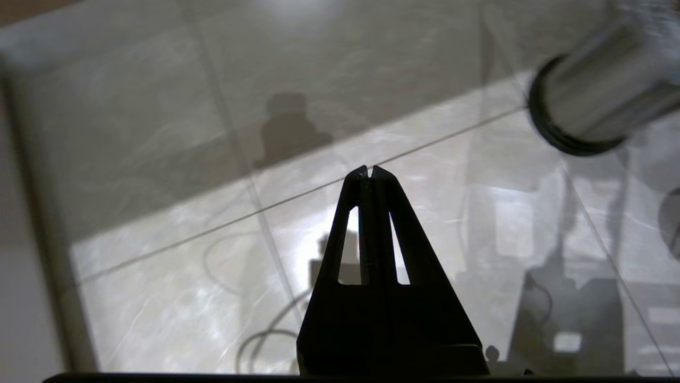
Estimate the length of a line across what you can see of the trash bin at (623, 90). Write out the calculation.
Actual span ≈ 17.4 cm
Opposite edges: (590, 35), (645, 125)
Span in the image = √((645 - 590)² + (125 - 35)²) = 105 px
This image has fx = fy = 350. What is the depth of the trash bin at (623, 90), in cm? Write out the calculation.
Distance from the camera = focal length · actual span / span in the image = 350 · 17.4 / 105 = 58.0 cm
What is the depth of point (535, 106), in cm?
70.9
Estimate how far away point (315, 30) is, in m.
0.760
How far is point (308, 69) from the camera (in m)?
0.740
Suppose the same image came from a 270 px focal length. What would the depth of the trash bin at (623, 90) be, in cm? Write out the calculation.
Distance from the camera = focal length · actual span / span in the image = 270 · 17.4 / 105 = 44.7 cm
